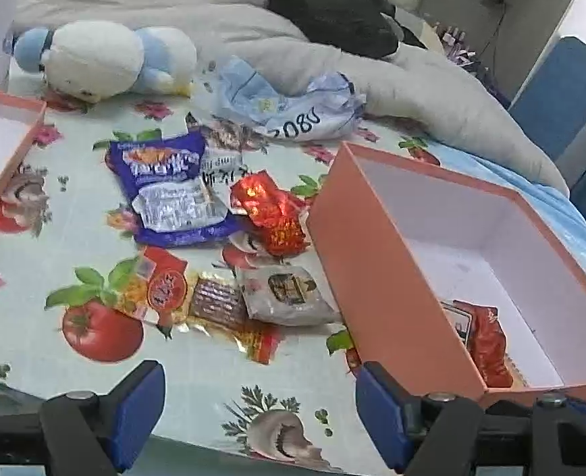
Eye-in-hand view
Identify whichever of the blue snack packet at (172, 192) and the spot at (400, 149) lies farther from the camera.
the spot at (400, 149)
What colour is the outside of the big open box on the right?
The outside of the box is a salmon pink or orange colour.
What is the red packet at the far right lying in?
The open box
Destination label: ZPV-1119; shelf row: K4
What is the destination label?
ZPV-1119
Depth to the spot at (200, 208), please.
about 510mm
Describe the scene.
Several snack packets and wrappers lie on a pale cloth printed with fruit and leaves, next to a large open box holding a couple of items. A blue and white plush toy, a crumpled light blue cloth and pale bedding are behind them. Dark gripper fingers show at the bottom edge.
